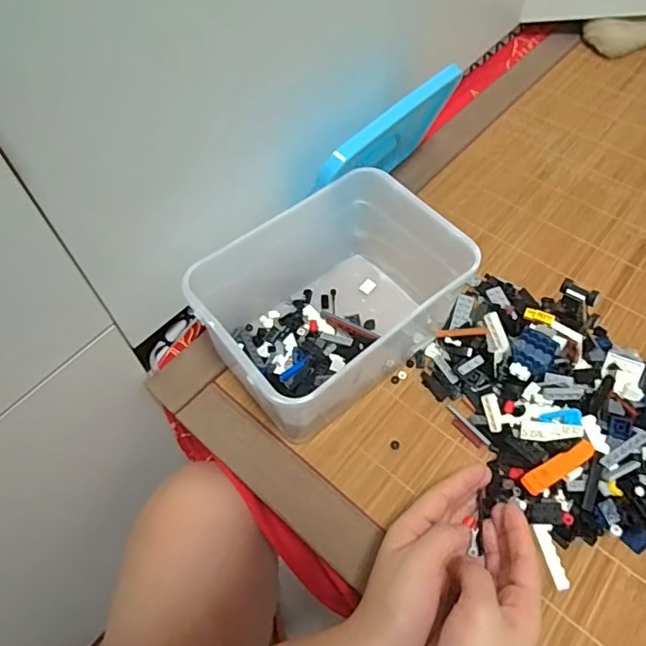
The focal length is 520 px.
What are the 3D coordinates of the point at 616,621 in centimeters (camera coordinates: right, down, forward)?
(21.3, 21.6, 39.1)

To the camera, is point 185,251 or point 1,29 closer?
point 1,29

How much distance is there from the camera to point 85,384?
0.44m

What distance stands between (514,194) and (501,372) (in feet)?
0.90

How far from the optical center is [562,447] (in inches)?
17.24

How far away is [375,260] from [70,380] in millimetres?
320

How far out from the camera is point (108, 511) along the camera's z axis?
0.49 m

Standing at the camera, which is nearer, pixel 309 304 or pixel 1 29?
pixel 1 29

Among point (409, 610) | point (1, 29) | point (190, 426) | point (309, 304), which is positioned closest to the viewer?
point (1, 29)

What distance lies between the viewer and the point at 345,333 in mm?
524

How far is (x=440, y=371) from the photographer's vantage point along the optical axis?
1.634 ft

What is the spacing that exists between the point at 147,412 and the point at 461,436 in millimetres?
290

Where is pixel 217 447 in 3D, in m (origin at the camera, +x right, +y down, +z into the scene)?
(-0.095, 0.110, 0.477)

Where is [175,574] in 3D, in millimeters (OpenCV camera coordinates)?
(-120, 204, 440)

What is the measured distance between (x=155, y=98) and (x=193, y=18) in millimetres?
71

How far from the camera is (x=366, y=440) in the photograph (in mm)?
474

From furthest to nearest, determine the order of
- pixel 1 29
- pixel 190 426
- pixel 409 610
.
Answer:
pixel 190 426, pixel 409 610, pixel 1 29

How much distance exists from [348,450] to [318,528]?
70 mm

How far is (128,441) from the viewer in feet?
1.61

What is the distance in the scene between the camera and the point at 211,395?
0.50m

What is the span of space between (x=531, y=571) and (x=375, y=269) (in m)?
0.32

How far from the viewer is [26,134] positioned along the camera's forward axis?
1.000 ft

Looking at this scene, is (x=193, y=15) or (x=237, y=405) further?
(x=237, y=405)
